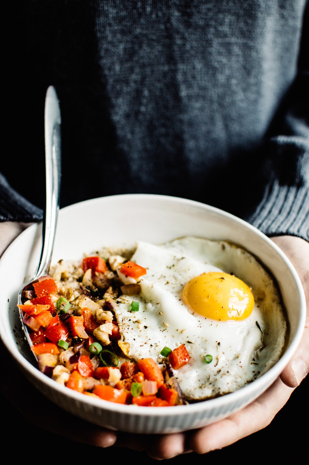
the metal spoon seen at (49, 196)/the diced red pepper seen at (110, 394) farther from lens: The metal spoon.
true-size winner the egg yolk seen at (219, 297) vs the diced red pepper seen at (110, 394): The egg yolk.
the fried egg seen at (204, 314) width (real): 9.6 centimetres.
